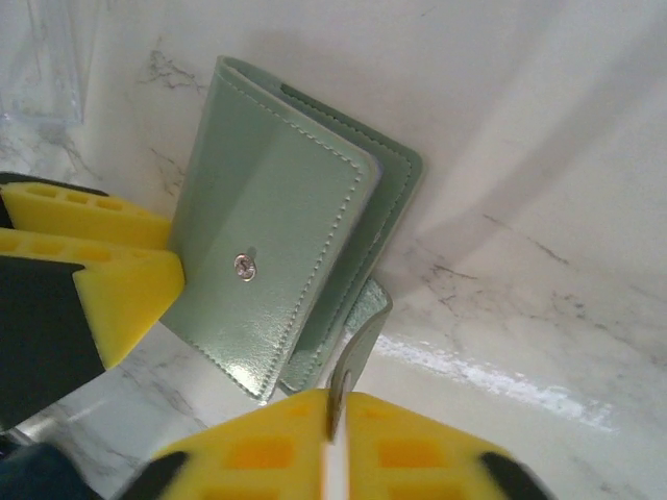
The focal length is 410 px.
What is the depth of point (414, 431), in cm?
7.1
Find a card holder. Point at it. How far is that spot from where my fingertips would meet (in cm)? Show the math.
Where the fingertips would meet: pixel (335, 411), depth ≈ 9.3 cm
Card holder: pixel (295, 195), depth ≈ 11.4 cm
Forward = object depth - fingertip depth = 11.4 - 9.3 = 2.1 cm
Right of the fingertips ≈ -1.1 cm
Down from the fingertips ≈ -5.2 cm
Distance = √(forward² + right² + down²) = √(2.1² + (-1.1)² + (-5.2)²) = 5.7 cm
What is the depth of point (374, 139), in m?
0.12
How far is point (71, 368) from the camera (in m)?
0.12
